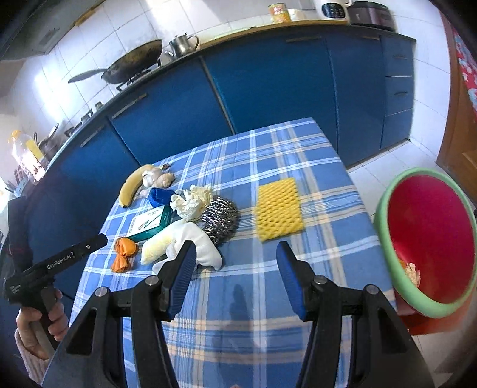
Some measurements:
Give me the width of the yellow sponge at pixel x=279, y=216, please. I'd say 2.2 inches.
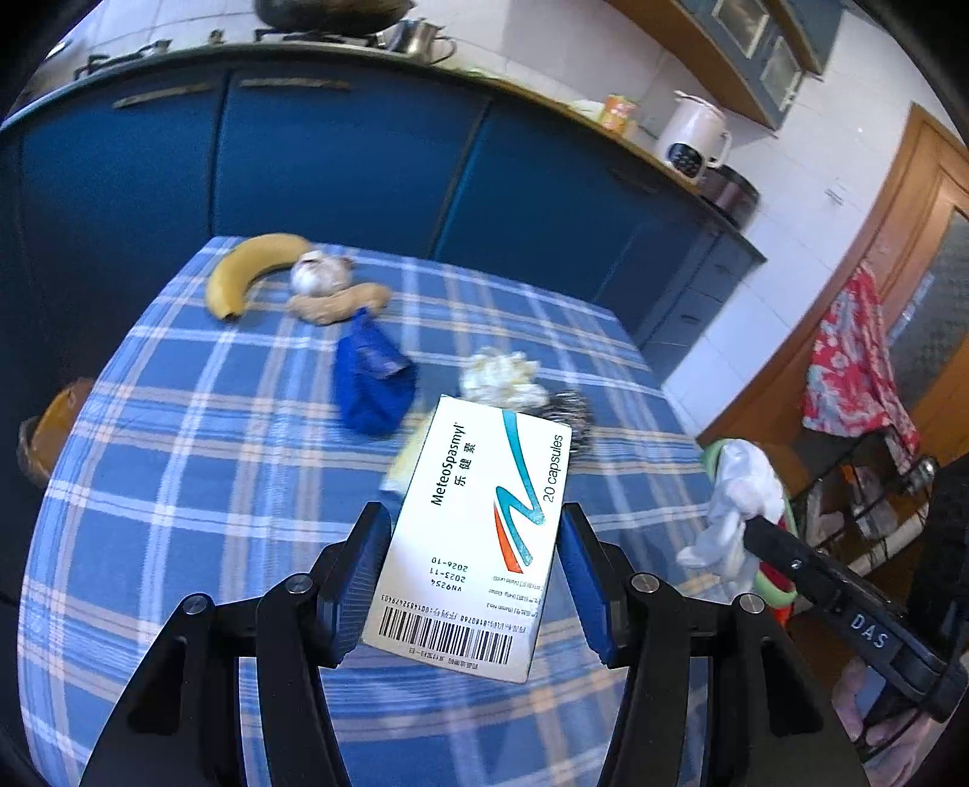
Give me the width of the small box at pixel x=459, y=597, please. I'd say 1.9 inches.
